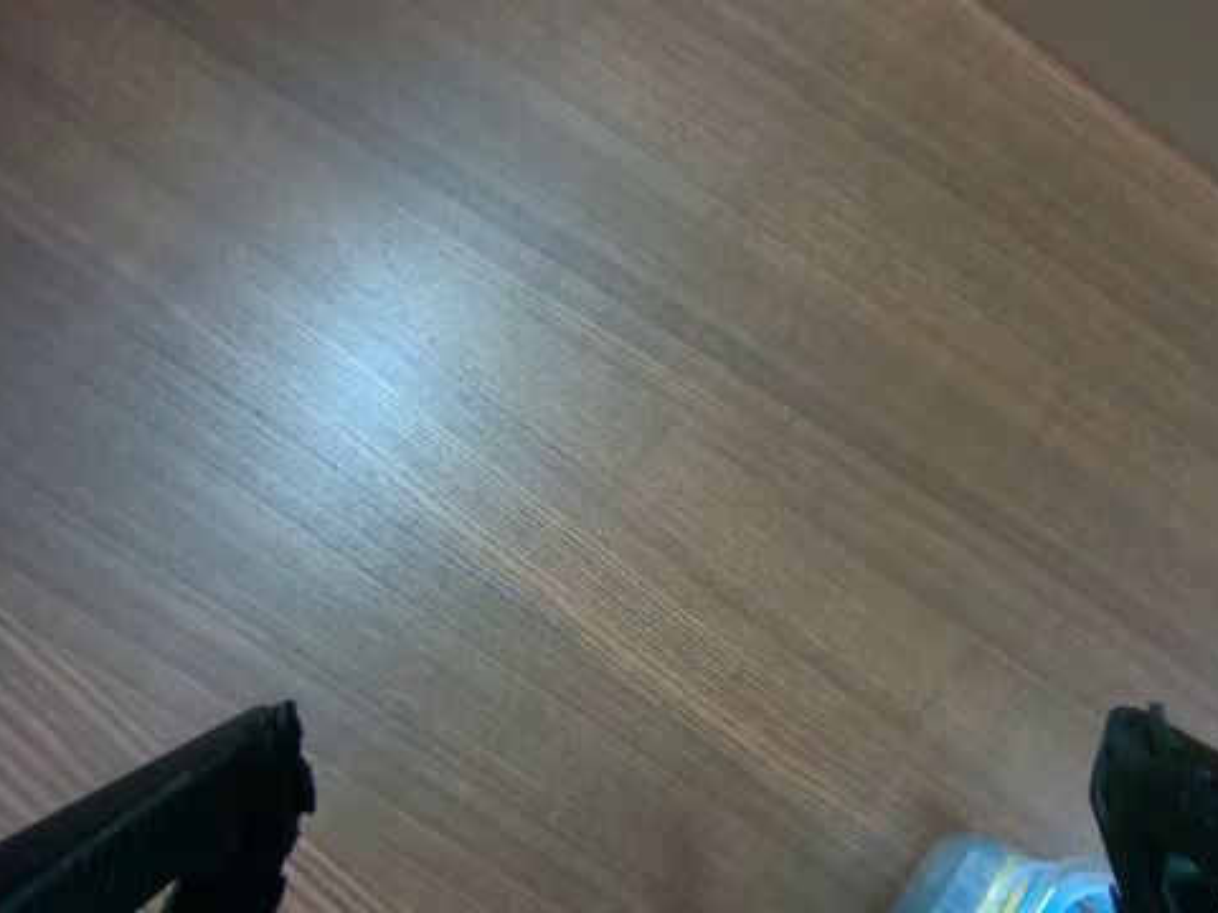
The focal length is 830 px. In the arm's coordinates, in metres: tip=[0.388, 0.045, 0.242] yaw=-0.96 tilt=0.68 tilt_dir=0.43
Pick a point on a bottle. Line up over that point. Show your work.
Bottle: at (975, 876)
Spot straight below the gripper: (615, 669)
Gap right in the picture: about 0.151 m
Gap up in the picture: about -0.083 m
Picture right, in the arm's axes = (cos(yaw), sin(yaw)) = (cos(-0.96), sin(-0.96)) = (0.574, -0.819)
Picture up, in the arm's axes = (-sin(yaw), cos(yaw)) = (0.819, 0.574)
Move = gap right * picture right + gap up * picture up = 0.151 * (0.574, -0.819) + (-0.083) * (0.819, 0.574) = (0.019, -0.171) m
Goal = tip + move = (0.388, 0.045) + (0.019, -0.171) = (0.407, -0.126) m
Distance to move = sqrt(0.019^2 + (-0.171)^2) = 0.172 m
Already lined up (within 0.02 m)? 0.172 >= 0.02, so no
